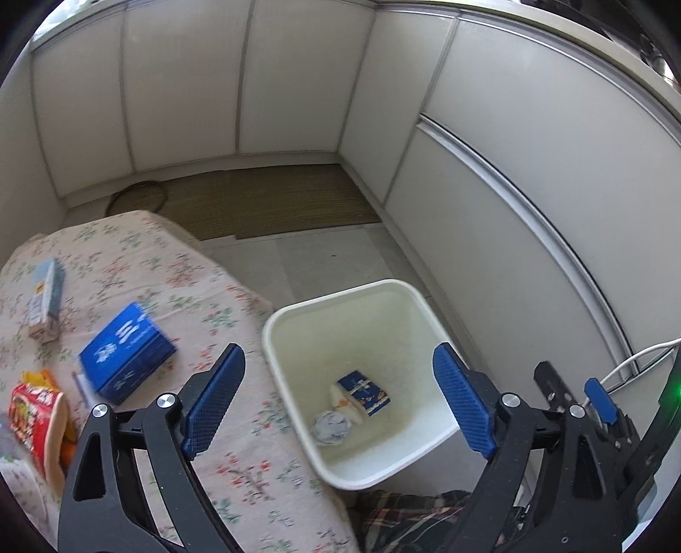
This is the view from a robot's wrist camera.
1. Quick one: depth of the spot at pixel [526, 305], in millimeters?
roughly 398 millimeters
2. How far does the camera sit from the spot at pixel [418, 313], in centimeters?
roughly 35.8 centimeters
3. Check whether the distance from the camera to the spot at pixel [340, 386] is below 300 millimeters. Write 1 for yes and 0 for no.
0
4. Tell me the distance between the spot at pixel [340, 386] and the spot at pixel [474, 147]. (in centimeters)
roughly 54.8 centimeters
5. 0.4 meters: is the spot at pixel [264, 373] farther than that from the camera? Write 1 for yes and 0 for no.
0
